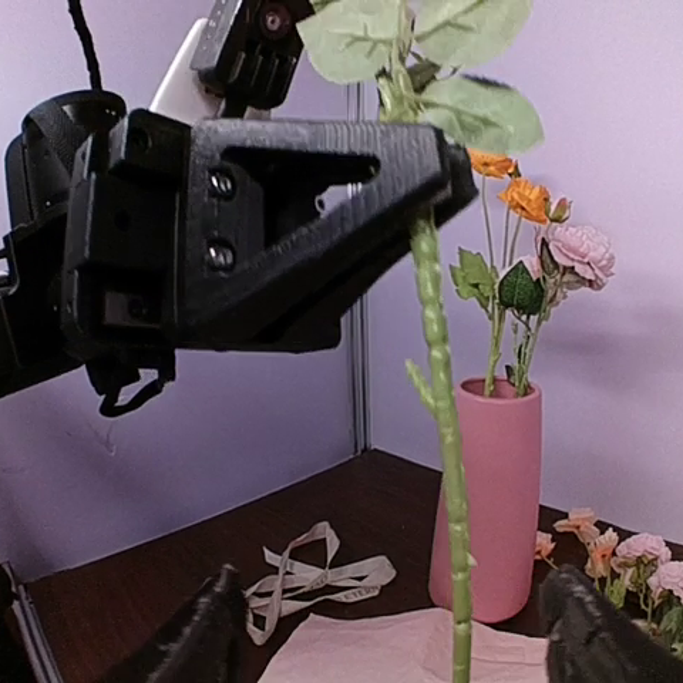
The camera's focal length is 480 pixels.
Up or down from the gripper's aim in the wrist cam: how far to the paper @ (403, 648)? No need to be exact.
down: 0.35 m
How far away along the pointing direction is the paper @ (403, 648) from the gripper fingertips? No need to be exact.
about 0.19 m
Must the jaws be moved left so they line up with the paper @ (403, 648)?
no
